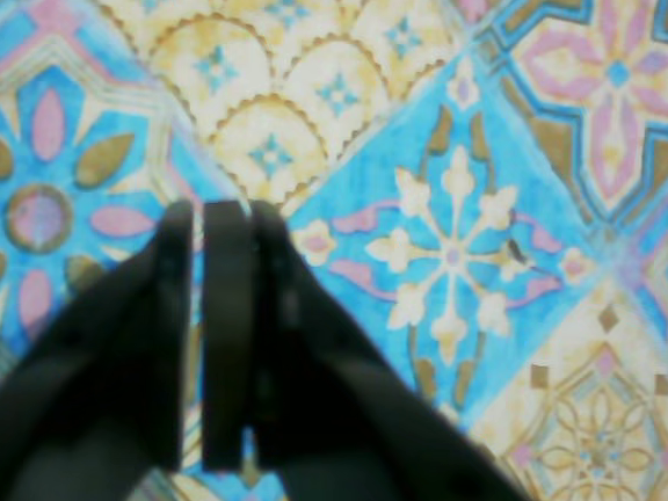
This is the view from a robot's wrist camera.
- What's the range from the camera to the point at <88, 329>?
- 0.082m
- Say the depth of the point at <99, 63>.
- 0.158m
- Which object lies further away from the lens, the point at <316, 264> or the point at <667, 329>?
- The point at <667, 329>
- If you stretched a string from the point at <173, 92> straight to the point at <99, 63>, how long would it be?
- 0.021m
